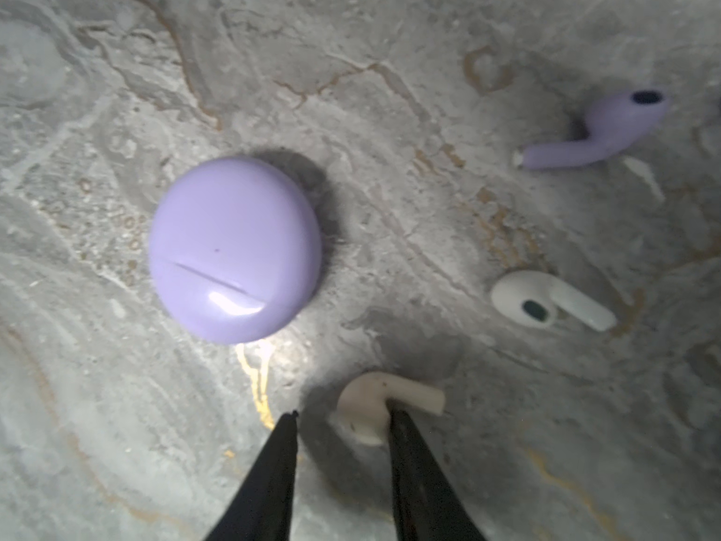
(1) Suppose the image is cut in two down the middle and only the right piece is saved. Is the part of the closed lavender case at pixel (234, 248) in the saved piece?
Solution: no
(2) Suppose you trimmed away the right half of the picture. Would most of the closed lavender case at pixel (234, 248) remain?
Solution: yes
